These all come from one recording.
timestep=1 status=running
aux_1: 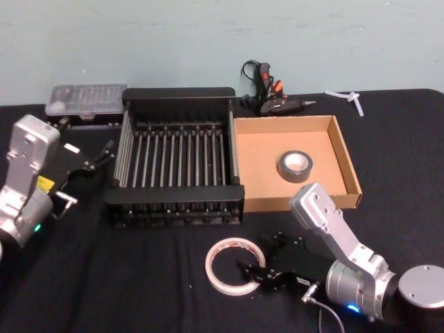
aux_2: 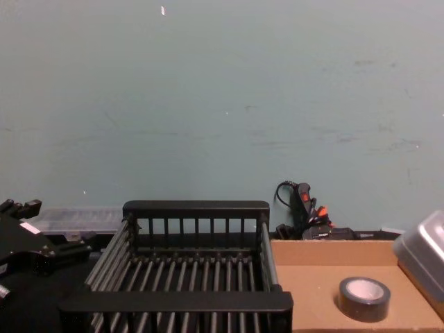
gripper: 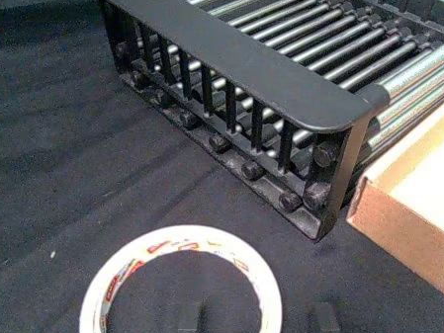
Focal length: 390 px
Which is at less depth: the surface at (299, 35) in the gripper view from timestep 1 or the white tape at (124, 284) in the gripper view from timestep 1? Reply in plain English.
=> Between the surface at (299, 35) in the gripper view from timestep 1 and the white tape at (124, 284) in the gripper view from timestep 1, the one that comes first in depth is the white tape at (124, 284) in the gripper view from timestep 1.
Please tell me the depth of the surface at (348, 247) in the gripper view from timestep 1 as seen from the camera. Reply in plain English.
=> Along the camera's viewing axis, the surface at (348, 247) in the gripper view from timestep 1 is 20.8 cm out.
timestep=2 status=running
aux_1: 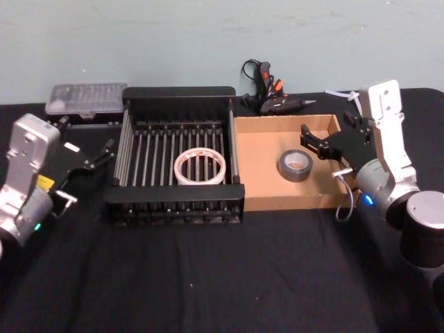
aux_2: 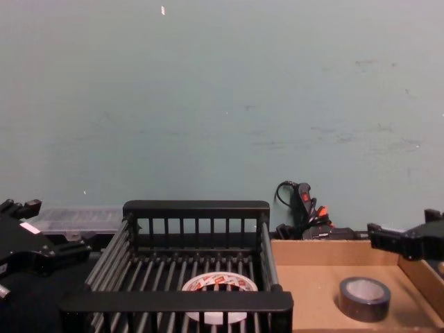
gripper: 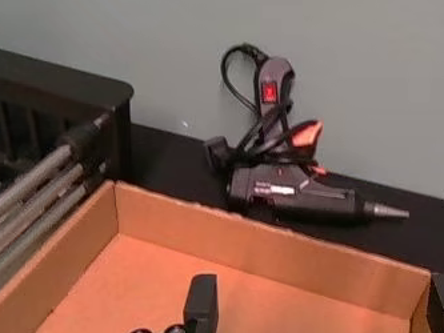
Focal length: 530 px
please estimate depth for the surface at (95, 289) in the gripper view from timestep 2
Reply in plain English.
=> The surface at (95, 289) in the gripper view from timestep 2 lies at roughly 31.2 cm from the camera.
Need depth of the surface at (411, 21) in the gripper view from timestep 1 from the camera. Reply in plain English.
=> The surface at (411, 21) in the gripper view from timestep 1 appears at a camera distance of 34.5 cm.
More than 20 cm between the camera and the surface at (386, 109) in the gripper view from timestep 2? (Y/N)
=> Y
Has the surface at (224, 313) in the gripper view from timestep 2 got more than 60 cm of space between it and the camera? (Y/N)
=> N
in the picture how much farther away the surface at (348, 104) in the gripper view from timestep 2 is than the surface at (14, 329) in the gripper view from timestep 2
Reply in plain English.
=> The camera's distance to the surface at (348, 104) in the gripper view from timestep 2 is greater than its distance to the surface at (14, 329) in the gripper view from timestep 2 by 9.4 cm.
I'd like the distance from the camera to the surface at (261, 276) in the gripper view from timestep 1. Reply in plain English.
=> In camera coordinates, the surface at (261, 276) in the gripper view from timestep 1 has a depth of 18.6 cm.
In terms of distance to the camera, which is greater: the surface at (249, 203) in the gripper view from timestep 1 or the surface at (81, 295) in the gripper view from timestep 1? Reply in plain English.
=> In terms of distance to the camera, between the surface at (249, 203) in the gripper view from timestep 1 and the surface at (81, 295) in the gripper view from timestep 1 the larger belongs to the surface at (249, 203) in the gripper view from timestep 1.
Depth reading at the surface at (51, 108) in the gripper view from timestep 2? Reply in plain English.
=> In camera coordinates, the surface at (51, 108) in the gripper view from timestep 2 has a depth of 32.6 cm.
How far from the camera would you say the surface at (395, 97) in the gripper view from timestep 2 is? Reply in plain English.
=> Measured from the camera, the surface at (395, 97) in the gripper view from timestep 2 is 34.8 cm away.
